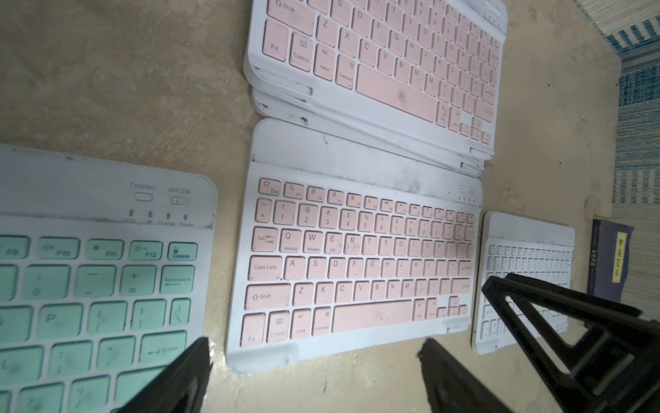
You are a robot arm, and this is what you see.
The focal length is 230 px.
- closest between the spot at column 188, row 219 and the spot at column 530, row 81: The spot at column 188, row 219.
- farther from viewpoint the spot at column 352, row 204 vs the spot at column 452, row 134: The spot at column 452, row 134.
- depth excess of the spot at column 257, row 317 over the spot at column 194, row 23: 1.0 inches.
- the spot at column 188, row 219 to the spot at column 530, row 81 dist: 15.0 inches.
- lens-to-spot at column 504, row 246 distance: 10.5 inches.
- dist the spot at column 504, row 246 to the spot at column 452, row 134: 6.0 inches.
